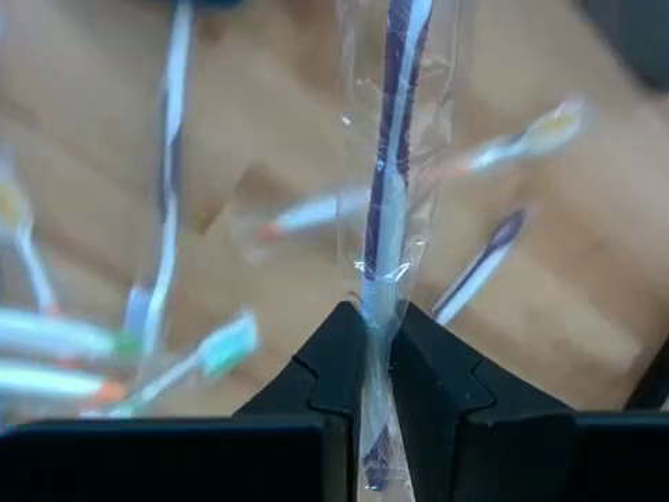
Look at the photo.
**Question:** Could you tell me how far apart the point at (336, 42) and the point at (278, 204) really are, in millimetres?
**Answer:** Best guess: 86 mm.

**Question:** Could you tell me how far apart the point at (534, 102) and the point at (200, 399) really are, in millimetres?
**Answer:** Best guess: 241 mm.

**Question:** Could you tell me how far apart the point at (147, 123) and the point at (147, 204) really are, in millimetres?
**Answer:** Best guess: 38 mm.

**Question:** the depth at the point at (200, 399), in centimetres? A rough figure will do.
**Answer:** Estimated at 23 cm.

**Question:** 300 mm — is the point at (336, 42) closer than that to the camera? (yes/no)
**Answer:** yes

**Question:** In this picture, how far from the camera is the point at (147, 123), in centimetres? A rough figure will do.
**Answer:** The point at (147, 123) sits about 21 cm away.

